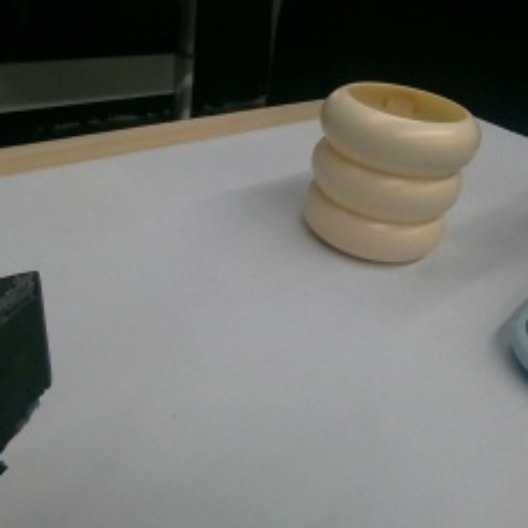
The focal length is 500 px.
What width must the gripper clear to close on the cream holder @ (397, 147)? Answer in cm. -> Just about 9.5 cm.
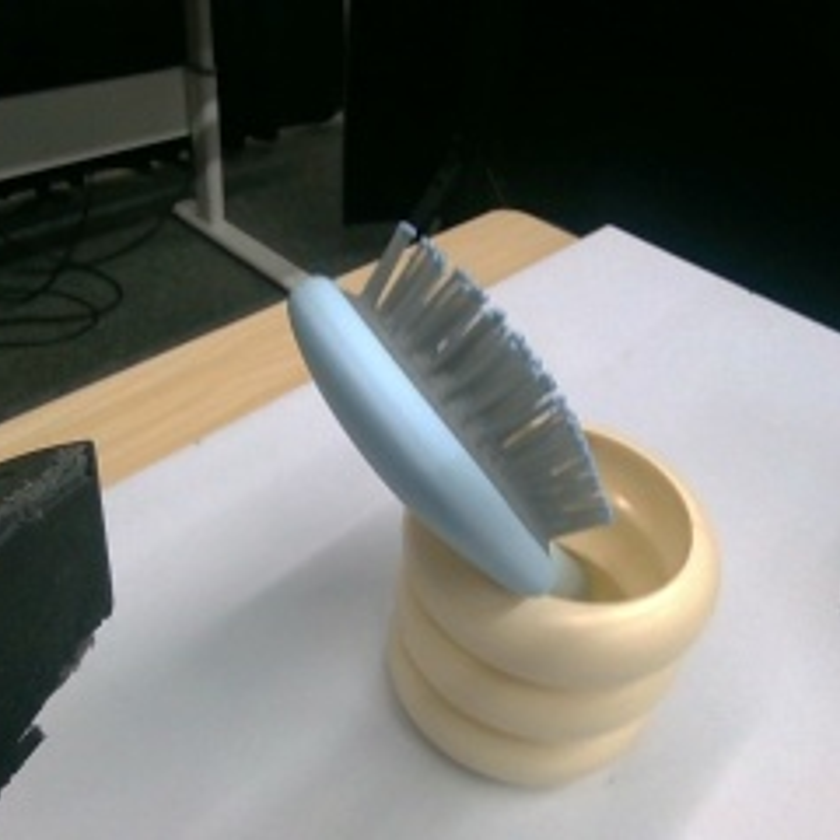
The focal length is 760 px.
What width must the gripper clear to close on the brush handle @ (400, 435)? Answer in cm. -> Just about 1.6 cm.
